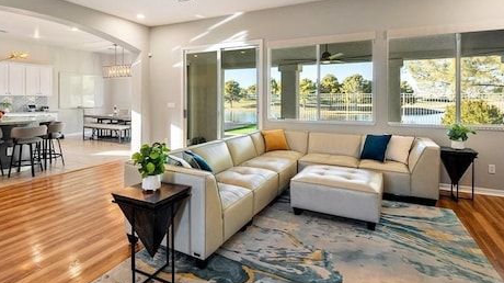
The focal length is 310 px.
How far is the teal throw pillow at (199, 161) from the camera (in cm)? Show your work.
Endpoints: (184, 151), (211, 171)
Physical size ≈ 34.2 cm
Apparent size = sqrt((211 - 184)^2 + (171 - 151)^2) = 34 px
Depth = focal length * physical size / apparent size = 310 * 34.2 / 34 = 311.8 cm
